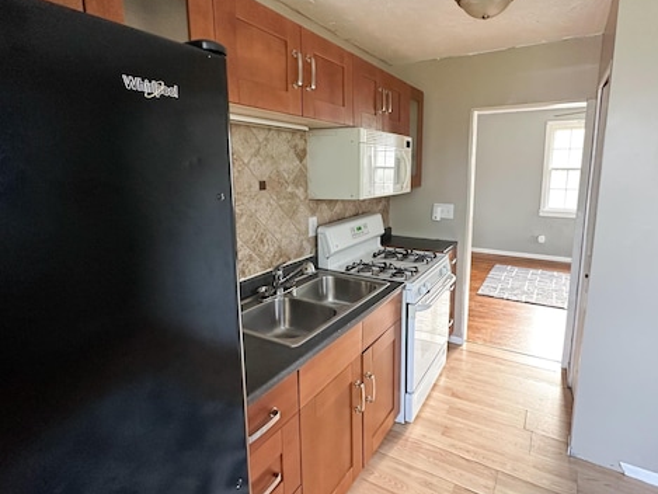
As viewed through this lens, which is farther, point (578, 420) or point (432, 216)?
point (432, 216)

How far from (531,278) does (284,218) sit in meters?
4.01

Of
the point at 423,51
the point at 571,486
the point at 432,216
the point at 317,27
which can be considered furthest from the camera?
the point at 432,216

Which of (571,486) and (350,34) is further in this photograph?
(350,34)

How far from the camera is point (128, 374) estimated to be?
2.12 ft

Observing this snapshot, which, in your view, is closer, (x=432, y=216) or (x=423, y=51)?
(x=423, y=51)

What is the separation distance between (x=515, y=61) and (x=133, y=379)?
9.61ft

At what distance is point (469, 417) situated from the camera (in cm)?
226

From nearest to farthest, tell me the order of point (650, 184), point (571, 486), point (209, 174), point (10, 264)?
point (10, 264) < point (209, 174) < point (650, 184) < point (571, 486)

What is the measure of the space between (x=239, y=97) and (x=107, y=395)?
1031 mm

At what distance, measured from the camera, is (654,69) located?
4.59ft

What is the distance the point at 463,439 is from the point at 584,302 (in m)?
1.09

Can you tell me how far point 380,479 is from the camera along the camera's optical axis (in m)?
1.88

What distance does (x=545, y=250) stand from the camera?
5.43 m

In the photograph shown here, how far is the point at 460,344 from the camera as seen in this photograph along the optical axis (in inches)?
123

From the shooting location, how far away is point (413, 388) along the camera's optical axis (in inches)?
87.2

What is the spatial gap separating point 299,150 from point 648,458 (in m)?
2.43

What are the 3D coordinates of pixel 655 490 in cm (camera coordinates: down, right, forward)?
(118, 159, 170)

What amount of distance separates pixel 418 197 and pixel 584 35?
1.59 m

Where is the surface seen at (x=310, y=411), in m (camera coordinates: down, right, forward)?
(0.61, -0.06, 1.40)

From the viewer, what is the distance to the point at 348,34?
2.27 meters

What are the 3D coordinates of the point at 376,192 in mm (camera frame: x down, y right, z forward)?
(-350, 314, 2261)

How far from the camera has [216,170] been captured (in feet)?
2.45
